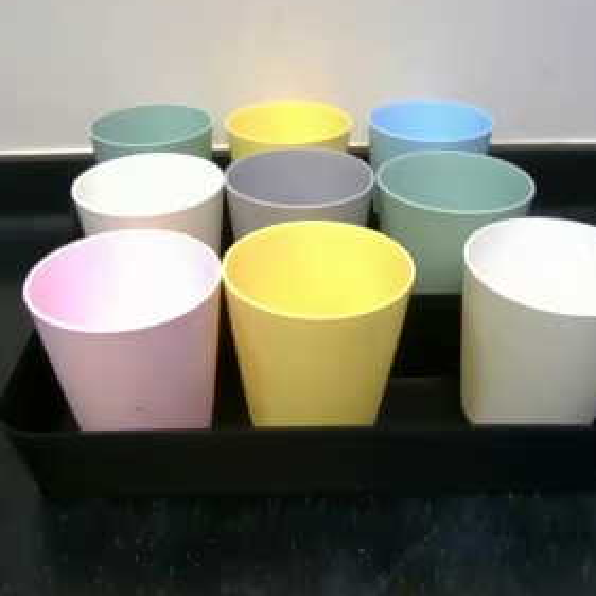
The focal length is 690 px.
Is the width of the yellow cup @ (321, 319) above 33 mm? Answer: yes
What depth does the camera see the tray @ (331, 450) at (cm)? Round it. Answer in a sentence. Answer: The tray @ (331, 450) lies at roughly 28 cm from the camera.
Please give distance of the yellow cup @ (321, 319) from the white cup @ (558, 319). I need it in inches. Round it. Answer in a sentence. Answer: From the yellow cup @ (321, 319) to the white cup @ (558, 319) it is 3 in.
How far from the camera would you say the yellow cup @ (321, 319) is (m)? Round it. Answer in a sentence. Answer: The camera sees the yellow cup @ (321, 319) at a depth of 0.24 m.
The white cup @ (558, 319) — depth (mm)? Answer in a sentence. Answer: In this image, the depth of the white cup @ (558, 319) is roughly 244 mm.
